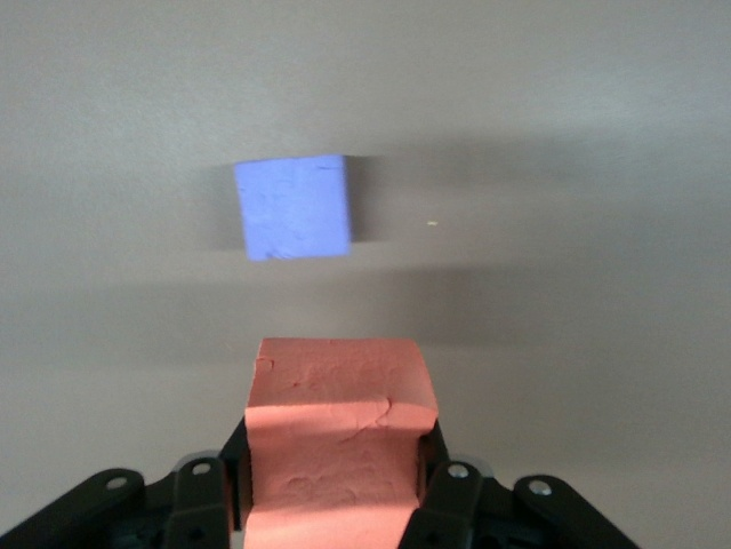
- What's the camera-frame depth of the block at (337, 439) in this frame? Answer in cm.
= 13.6
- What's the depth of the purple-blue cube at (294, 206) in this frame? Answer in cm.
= 25.7
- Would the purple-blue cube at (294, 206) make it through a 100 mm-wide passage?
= Yes.
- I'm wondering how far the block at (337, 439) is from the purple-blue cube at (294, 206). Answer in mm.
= 155
